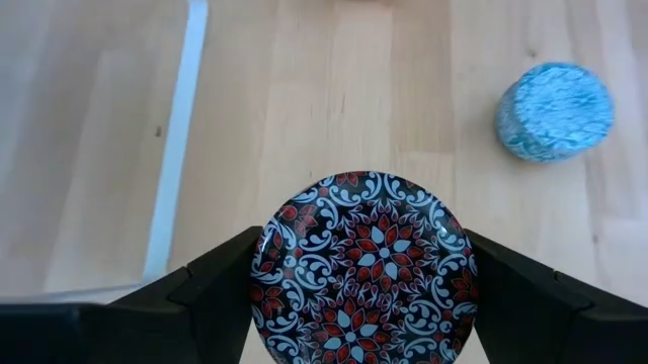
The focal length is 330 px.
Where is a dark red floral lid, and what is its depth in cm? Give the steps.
Location: (362, 286)
Edge pixels: (252, 267), (476, 267)
Apparent span = 476 - 252 = 224 px
Real span ≈ 6.0 cm
Distance from the camera = focal length · real span / apparent span = 330 · 6.0 / 224 = 8.8 cm
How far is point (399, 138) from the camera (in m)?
0.25
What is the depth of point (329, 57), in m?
0.27
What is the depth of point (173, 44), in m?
0.27
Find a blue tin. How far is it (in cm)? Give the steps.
Location: (554, 117)
Edge pixels: (532, 69), (572, 155)
Apparent span = √((572 - 532)² + (155 - 69)²) = 95 px
Real span ≈ 6.3 cm
Distance from the camera = focal length · real span / apparent span = 330 · 6.3 / 95 = 21.9 cm
